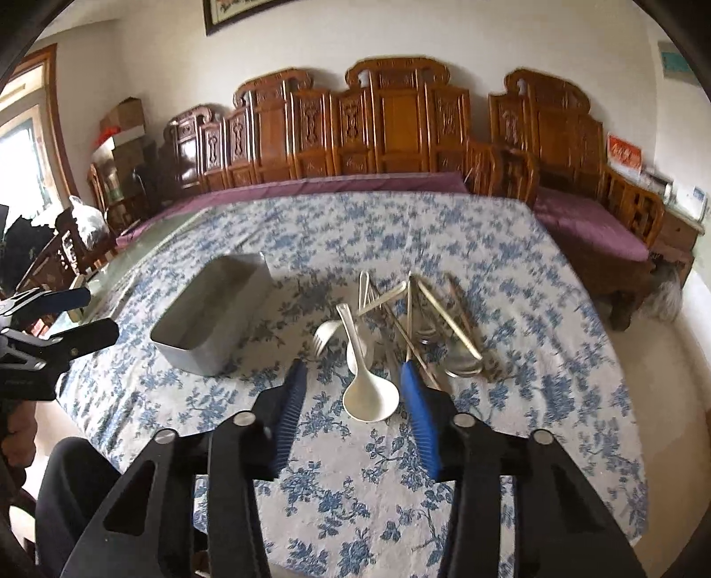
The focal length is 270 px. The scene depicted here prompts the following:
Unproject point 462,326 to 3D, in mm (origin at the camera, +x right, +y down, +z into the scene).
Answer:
(142, 34, 336)

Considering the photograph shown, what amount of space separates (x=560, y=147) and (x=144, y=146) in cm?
278.4

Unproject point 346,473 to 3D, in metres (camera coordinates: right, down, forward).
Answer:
(-0.007, 0.159, 0.215)

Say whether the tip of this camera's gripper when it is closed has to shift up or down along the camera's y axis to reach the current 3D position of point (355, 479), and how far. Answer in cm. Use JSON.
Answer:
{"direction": "down", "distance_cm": 12.5}

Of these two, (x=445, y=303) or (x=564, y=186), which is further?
(x=564, y=186)

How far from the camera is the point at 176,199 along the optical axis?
5.266ft

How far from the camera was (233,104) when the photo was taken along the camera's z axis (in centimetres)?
122.7

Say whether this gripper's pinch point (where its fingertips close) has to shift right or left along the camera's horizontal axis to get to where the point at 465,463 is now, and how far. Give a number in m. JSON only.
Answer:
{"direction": "right", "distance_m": 0.029}

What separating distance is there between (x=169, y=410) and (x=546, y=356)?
483mm

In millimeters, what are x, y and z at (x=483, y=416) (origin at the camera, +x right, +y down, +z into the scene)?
(132, 119, 239)

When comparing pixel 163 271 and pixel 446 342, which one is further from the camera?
pixel 163 271

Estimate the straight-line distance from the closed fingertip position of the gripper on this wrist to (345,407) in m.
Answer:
0.144

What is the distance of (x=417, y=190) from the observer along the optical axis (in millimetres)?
1038

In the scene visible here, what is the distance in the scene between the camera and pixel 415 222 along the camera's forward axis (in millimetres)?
572

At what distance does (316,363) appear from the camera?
12.51 inches

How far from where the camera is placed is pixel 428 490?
0.193 metres

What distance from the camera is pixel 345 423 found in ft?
0.839

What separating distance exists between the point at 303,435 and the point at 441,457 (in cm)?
21.8

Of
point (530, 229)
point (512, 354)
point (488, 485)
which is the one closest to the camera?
point (488, 485)

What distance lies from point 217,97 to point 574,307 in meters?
1.999

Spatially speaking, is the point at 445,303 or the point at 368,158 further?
the point at 368,158

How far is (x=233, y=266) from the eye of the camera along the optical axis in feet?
1.490

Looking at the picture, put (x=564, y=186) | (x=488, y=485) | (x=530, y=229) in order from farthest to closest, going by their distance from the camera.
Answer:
(x=564, y=186), (x=530, y=229), (x=488, y=485)

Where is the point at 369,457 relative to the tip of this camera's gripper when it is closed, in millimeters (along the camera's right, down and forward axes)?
(13, 110, 96)

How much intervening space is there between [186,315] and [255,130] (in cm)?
139.3

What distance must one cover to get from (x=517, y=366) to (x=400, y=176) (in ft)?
3.707

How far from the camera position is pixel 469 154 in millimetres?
1069
